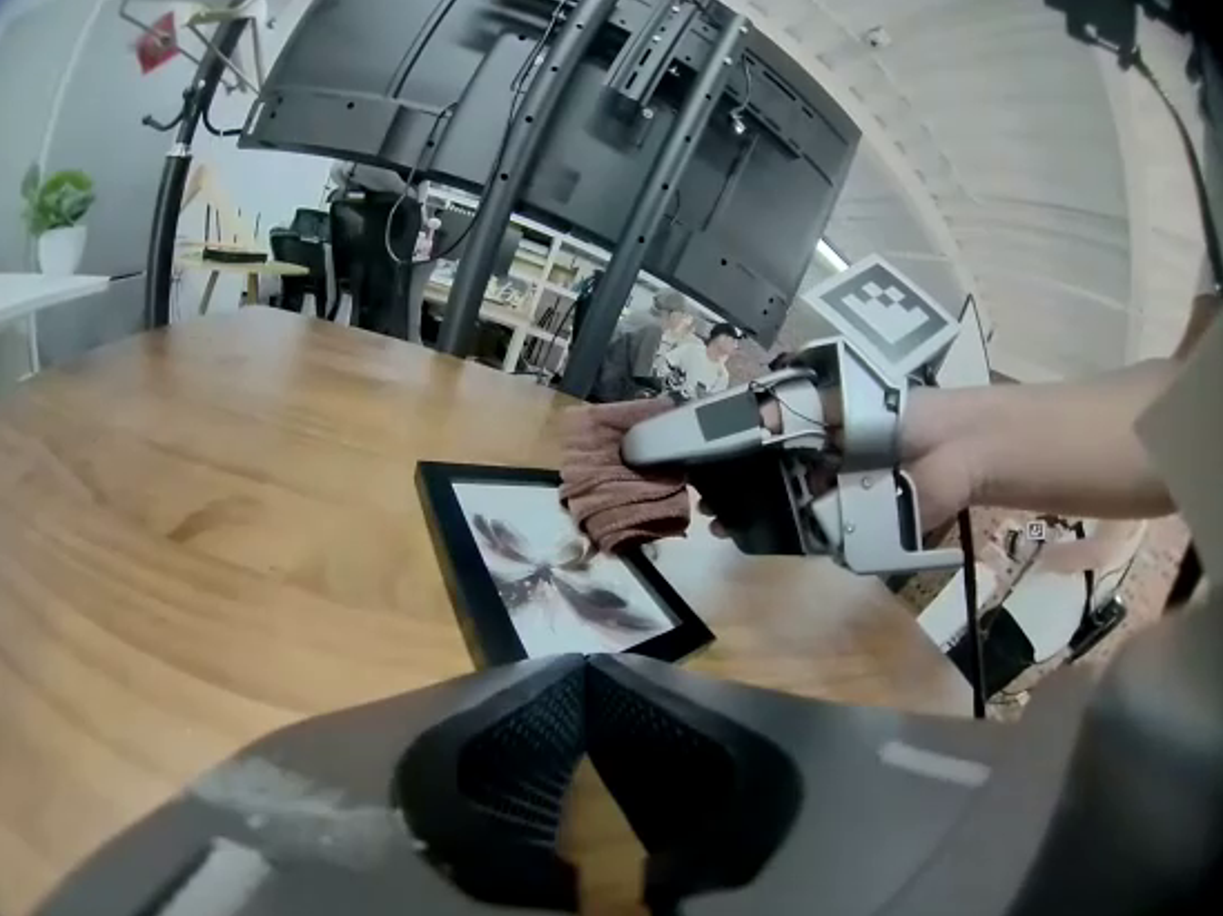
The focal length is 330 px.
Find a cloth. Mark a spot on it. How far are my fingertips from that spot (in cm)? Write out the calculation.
Where the fingertips would meet: at (590, 635), depth ≈ 11.0 cm
Cloth: at (620, 504), depth ≈ 18.7 cm
Ahead = object depth - fingertip depth = 18.7 - 11.0 = 7.7 cm
Right of the fingertips ≈ 2.2 cm
Down from the fingertips ≈ -4.0 cm
Distance = sqrt(ahead^2 + right^2 + down^2) = sqrt(7.7^2 + 2.2^2 + (-4.0)^2) = 9.0 cm
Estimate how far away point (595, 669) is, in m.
0.095
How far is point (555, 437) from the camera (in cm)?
34.0
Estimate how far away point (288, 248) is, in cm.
111.6
